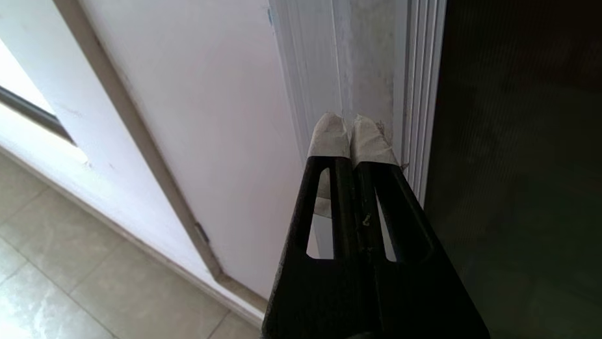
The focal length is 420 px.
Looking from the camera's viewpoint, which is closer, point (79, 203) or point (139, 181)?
point (139, 181)

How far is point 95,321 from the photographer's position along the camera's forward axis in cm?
159.9

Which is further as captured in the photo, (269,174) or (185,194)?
(185,194)

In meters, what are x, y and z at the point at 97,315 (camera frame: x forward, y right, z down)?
(1.613, -0.756, 0.537)

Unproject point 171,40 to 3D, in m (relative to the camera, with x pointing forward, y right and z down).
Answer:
(0.636, -0.197, -0.196)

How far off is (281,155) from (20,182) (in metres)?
2.008

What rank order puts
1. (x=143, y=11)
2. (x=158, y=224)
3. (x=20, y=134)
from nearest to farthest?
(x=143, y=11) < (x=158, y=224) < (x=20, y=134)

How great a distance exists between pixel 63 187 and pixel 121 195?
781 mm

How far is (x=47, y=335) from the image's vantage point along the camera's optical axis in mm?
1593

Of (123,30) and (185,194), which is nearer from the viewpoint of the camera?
(123,30)

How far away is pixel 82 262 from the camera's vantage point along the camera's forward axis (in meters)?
1.775

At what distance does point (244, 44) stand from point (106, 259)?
1.521 meters

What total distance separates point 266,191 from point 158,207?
548 mm

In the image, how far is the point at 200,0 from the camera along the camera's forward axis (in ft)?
1.742

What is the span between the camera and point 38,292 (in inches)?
67.64

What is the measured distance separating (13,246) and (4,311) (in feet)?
1.024

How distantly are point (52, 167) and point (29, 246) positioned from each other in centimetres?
37.4

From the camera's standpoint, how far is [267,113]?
0.613 meters

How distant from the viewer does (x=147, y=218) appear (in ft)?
4.527

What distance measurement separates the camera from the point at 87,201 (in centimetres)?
182.9

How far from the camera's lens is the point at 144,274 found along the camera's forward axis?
1.692 m

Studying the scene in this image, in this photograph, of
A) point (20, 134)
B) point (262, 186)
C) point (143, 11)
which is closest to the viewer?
point (143, 11)

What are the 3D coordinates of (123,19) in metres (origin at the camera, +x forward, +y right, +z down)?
(0.687, -0.292, -0.245)
